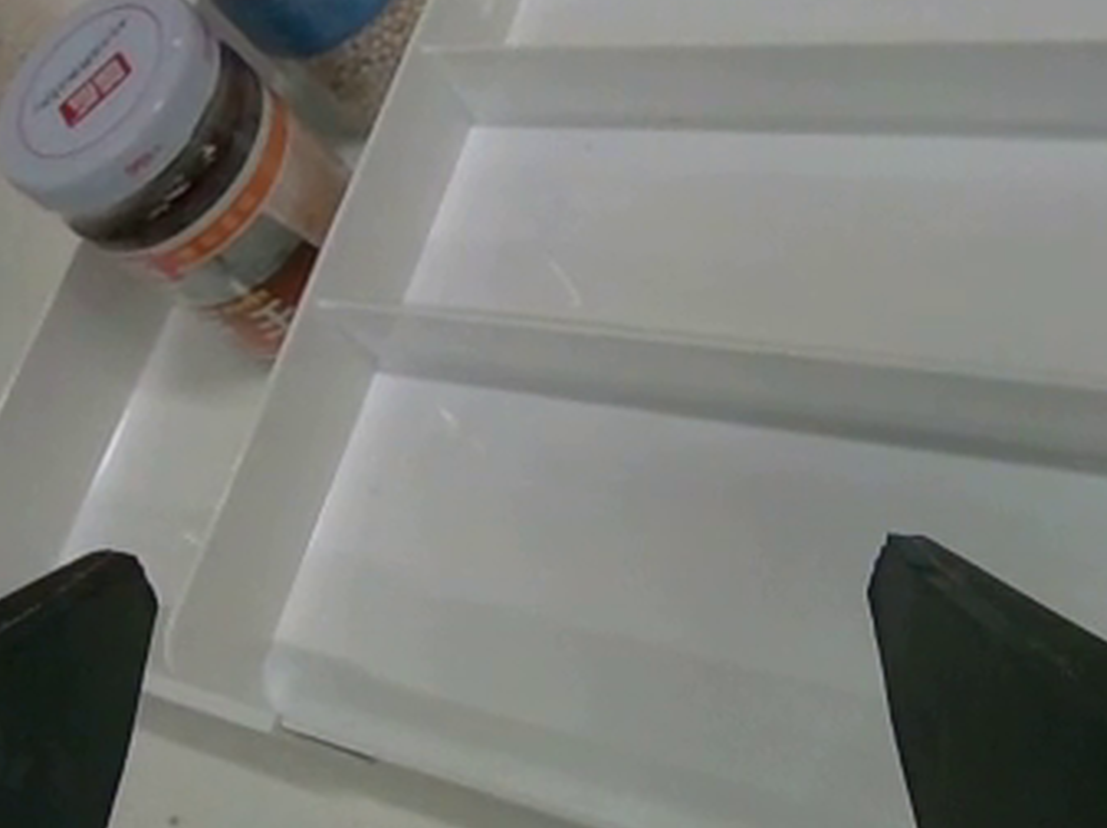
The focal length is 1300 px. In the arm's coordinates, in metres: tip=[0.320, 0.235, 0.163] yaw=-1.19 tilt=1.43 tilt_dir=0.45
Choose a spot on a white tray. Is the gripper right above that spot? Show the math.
White tray: at (1046, 165)
Spot straight below the gripper: (832, 825)
Offset right in the image ~ 0.069 m
Offset up in the image ~ 0.140 m
Image right, in the arm's axes = (cos(yaw), sin(yaw)) = (cos(-1.19), sin(-1.19)) = (0.372, -0.928)
Image up, in the arm's axes = (-sin(yaw), cos(yaw)) = (0.928, 0.372)
Move = offset right * image right + offset up * image up = 0.069 * (0.372, -0.928) + 0.140 * (0.928, 0.372) = (0.156, -0.012) m
Target = tip + move = (0.320, 0.235) + (0.156, -0.012) = (0.476, 0.223) m
Length of the move = sqrt(0.156**2 + (-0.012)**2) = 0.156 m
Lined up (within 0.02 m)? 0.156 >= 0.02, so no
